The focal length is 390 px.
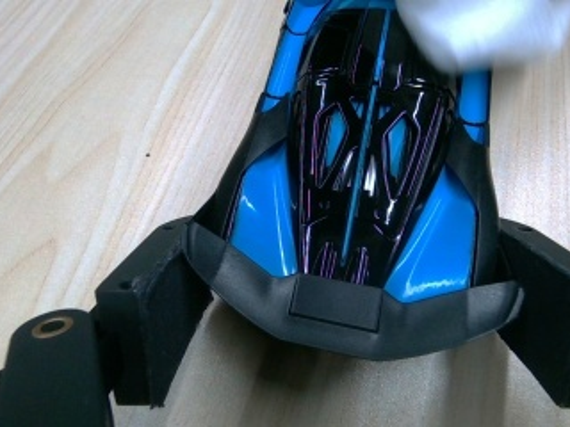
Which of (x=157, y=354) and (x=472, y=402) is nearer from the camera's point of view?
(x=157, y=354)

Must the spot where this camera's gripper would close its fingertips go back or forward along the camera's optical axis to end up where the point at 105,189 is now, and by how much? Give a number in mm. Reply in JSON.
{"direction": "forward", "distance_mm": 19}

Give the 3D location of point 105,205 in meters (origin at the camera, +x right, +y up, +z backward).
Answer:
(-0.058, 0.003, -0.129)

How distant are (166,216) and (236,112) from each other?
44 millimetres

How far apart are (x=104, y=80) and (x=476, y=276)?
148 millimetres

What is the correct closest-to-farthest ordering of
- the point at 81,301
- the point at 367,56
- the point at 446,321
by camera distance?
the point at 446,321 → the point at 367,56 → the point at 81,301

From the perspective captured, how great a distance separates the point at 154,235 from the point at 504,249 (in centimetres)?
7.2

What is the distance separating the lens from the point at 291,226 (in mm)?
79

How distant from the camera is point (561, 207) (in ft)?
0.358

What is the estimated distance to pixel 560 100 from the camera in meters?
0.125

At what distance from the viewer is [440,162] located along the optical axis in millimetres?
81

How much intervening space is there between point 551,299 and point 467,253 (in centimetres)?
1.5

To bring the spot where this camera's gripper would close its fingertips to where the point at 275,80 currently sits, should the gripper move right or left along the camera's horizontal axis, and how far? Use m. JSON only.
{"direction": "left", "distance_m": 0.018}

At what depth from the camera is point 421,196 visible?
0.256 feet

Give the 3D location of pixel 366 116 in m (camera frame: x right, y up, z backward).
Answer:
(0.018, 0.021, -0.083)

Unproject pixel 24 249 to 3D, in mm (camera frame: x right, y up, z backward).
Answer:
(-82, -11, -125)

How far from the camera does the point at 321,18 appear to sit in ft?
0.332

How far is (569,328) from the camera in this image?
0.060 metres

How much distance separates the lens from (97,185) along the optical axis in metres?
0.132

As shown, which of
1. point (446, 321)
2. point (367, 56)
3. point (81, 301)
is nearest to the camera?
point (446, 321)

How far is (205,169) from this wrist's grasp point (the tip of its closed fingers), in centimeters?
5.0

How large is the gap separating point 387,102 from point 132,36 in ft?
0.411

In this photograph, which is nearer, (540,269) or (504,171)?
(540,269)

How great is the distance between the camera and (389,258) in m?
0.073

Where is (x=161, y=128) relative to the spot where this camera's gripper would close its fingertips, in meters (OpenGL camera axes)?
(-0.060, 0.038, -0.027)

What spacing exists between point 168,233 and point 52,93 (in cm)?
11.0
